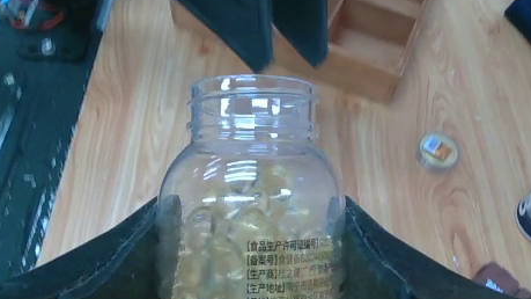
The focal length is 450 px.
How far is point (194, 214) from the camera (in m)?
0.10
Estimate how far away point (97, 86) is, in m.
0.46
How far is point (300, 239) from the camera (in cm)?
10.2
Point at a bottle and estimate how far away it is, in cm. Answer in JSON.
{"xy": [250, 276], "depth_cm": 9.8}
